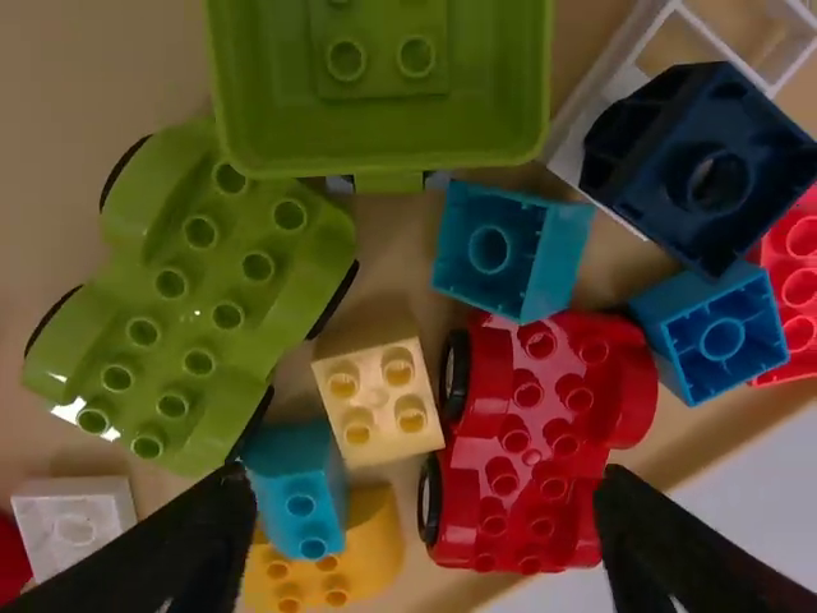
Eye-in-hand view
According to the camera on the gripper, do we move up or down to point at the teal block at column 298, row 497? down
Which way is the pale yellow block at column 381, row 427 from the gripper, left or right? left
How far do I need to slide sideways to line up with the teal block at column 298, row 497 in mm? left by 37 mm
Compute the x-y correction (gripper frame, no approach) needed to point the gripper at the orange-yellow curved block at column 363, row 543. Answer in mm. left by 20 mm, then down by 75 mm
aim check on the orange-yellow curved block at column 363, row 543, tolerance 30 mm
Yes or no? no
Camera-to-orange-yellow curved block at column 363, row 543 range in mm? approximately 172 mm
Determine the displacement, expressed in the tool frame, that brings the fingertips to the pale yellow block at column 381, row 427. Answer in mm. left by 12 mm, then down by 26 mm, then forward by 51 mm
